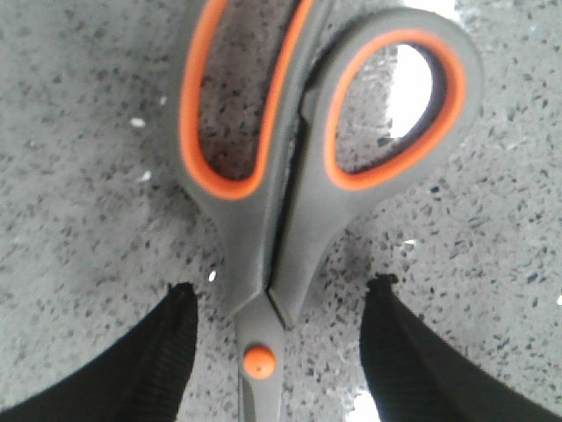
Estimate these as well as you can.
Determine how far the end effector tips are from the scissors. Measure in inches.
1.1 inches
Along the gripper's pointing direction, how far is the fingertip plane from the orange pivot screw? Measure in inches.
0.6 inches
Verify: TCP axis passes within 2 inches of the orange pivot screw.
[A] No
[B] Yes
B
